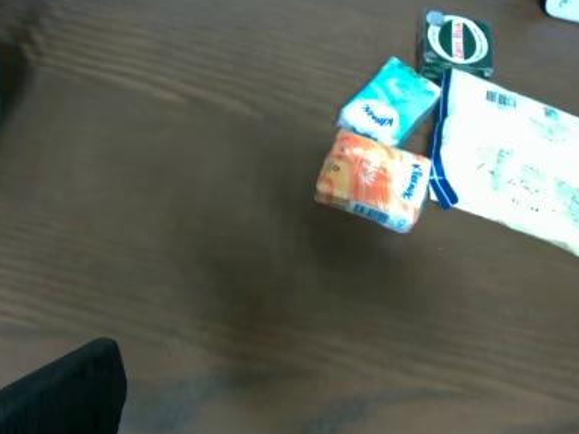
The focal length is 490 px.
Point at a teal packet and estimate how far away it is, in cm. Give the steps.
Pixel: (386, 111)
Edges: (367, 86), (413, 128)
Size in pixels = √((413 − 367)² + (128 − 86)²) = 62 px
Real size ≈ 4.8 cm
Distance = focal length × real size / size in pixels = 490 × 4.8 / 62 = 37.9 cm
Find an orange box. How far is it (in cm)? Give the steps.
Pixel: (372, 180)
Edges: (324, 165), (424, 199)
Size in pixels = √((424 − 324)² + (199 − 165)²) = 106 px
Real size ≈ 7.4 cm
Distance = focal length × real size / size in pixels = 490 × 7.4 / 106 = 34.2 cm
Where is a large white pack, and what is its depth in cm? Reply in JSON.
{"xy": [537, 170], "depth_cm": 36.1}
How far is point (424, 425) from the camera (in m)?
0.305
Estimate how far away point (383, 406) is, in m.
0.306
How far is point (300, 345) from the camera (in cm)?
31.3
